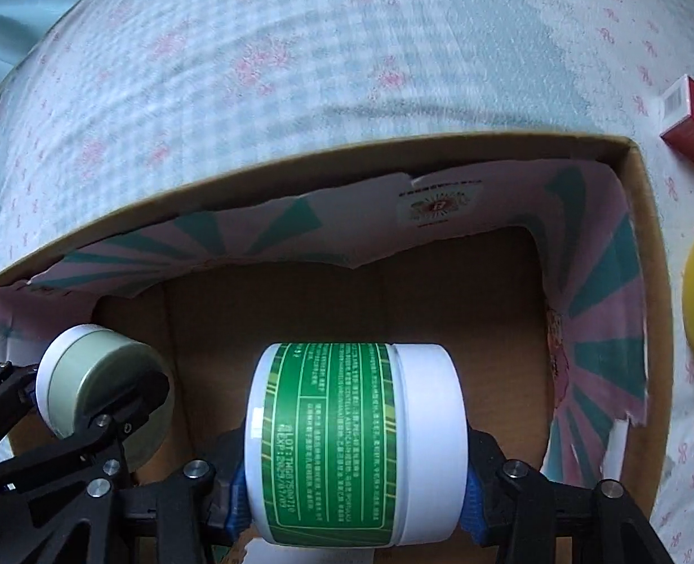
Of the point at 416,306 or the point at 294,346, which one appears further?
the point at 416,306

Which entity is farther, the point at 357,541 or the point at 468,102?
the point at 468,102

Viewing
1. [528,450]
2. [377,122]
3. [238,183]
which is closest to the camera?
[238,183]

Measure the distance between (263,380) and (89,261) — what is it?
4.52 inches

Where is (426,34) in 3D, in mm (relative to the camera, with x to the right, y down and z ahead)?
(52, -168, 185)

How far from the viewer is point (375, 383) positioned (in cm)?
8.9

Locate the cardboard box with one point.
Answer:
(651, 245)

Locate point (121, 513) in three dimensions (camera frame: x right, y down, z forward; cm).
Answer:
(-5.7, 5.6, 5.7)

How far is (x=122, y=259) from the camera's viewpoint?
0.459 ft

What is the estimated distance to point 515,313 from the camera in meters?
0.167

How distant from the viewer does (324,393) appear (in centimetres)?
8.7

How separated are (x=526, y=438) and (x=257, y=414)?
0.157 meters

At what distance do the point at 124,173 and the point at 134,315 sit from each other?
0.118m

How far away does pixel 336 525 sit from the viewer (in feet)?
0.248

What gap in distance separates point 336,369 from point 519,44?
0.237m

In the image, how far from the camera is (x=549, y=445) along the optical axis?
0.152 m

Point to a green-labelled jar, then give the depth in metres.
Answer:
[330, 443], 0.079 metres

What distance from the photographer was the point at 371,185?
3.94 inches

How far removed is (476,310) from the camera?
171 millimetres
